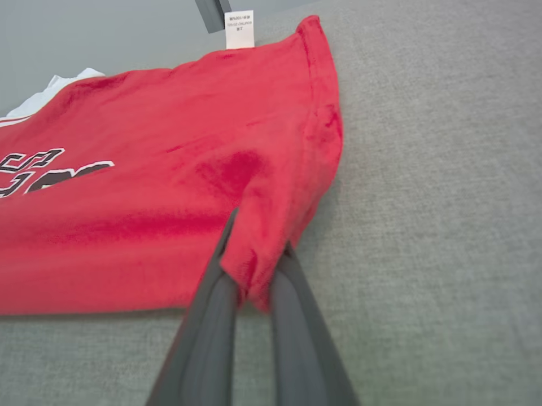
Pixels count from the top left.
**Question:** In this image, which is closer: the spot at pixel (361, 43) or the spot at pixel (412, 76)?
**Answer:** spot at pixel (412, 76)

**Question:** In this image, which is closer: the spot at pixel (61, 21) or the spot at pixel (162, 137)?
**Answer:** spot at pixel (162, 137)

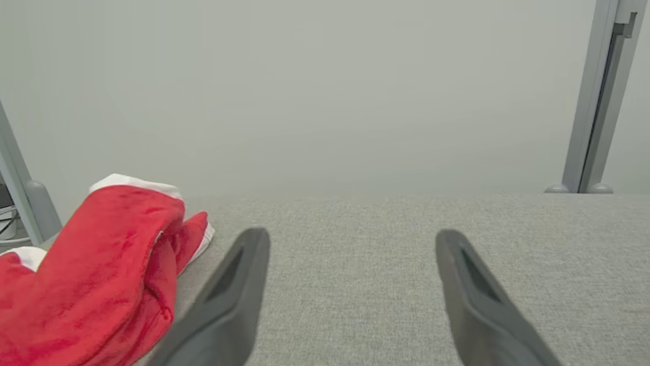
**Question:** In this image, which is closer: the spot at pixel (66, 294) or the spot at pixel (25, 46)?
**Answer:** spot at pixel (66, 294)

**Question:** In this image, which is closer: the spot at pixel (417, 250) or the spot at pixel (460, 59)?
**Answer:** spot at pixel (417, 250)

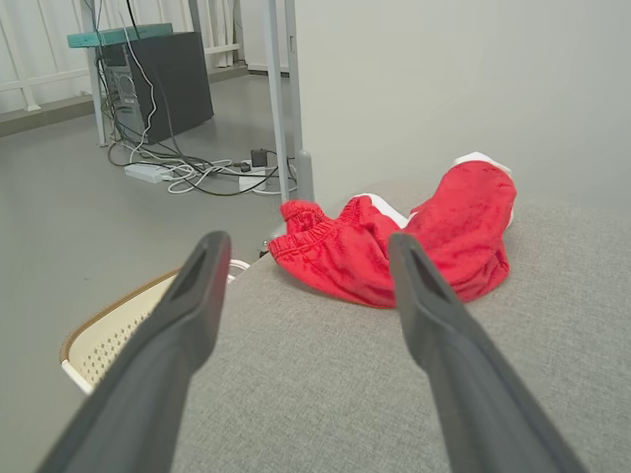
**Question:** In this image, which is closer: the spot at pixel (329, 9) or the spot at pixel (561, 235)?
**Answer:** spot at pixel (561, 235)

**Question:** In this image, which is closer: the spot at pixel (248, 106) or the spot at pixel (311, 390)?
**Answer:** spot at pixel (311, 390)

